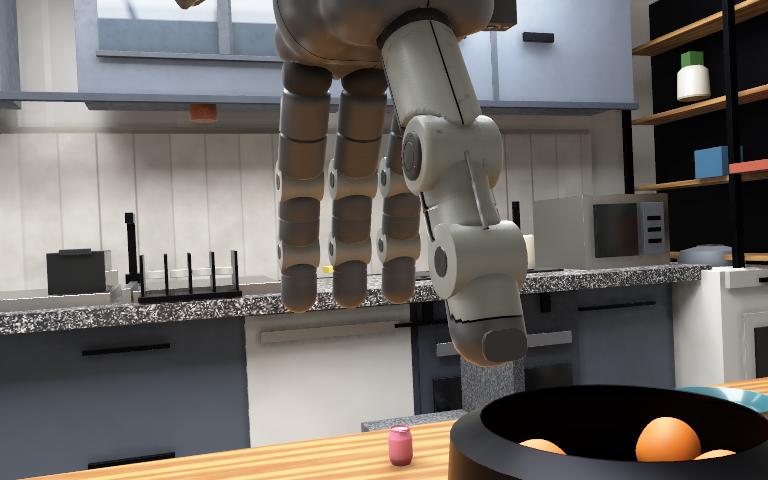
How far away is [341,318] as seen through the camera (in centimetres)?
253.3

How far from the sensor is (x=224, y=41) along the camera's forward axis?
8.498ft

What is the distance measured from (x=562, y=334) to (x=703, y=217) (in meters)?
1.12

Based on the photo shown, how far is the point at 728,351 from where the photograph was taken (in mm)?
2754

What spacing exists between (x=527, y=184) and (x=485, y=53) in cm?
82.4

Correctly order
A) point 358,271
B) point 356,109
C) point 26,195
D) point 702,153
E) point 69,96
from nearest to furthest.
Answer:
point 356,109 → point 358,271 → point 69,96 → point 26,195 → point 702,153

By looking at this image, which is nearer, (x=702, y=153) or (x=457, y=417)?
(x=457, y=417)

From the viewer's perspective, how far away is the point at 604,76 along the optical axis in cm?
314.4

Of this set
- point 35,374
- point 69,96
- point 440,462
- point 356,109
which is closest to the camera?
point 356,109

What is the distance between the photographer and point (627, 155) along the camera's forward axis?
3541mm

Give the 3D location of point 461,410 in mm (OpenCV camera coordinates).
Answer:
(295, 648, 2562)

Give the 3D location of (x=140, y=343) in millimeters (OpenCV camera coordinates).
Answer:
(-845, 359, 2338)

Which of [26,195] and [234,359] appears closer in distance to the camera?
[234,359]

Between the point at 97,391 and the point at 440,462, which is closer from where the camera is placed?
the point at 440,462

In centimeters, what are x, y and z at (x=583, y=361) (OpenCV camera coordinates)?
(85.0, 51.8, 287.1)

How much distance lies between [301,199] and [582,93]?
9.777 feet

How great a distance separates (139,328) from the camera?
2.34 metres

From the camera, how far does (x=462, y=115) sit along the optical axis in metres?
0.24

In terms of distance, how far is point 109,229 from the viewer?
2.90 metres

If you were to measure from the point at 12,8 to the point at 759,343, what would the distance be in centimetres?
328.0

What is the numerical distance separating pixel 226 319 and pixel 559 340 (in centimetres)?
133.9

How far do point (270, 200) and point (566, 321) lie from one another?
1.42m

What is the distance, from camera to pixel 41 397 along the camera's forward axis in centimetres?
224.4
